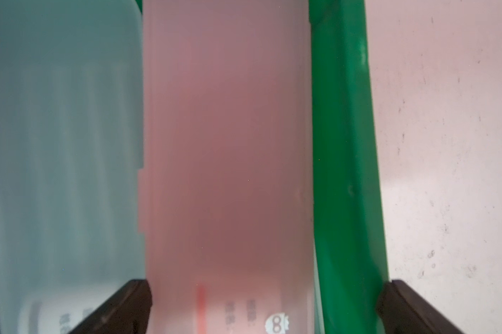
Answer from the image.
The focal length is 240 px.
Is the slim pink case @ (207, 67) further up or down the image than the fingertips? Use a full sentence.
The slim pink case @ (207, 67) is further up in the image.

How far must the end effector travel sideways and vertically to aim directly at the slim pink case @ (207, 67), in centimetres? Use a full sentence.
In the wrist camera view, aligning the jaws with the slim pink case takes a move of 2.8 cm left and 7.5 cm up.

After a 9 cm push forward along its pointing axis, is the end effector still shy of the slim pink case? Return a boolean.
false

